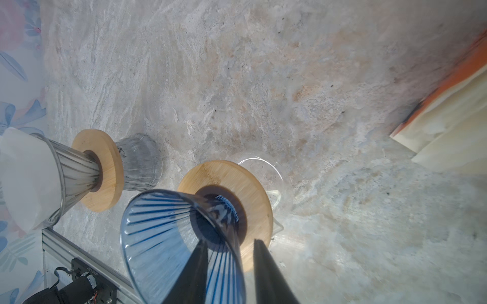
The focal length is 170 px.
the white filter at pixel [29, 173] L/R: left
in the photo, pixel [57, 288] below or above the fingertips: below
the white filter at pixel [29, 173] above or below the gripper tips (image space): above
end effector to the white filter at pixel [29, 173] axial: 8.8 cm
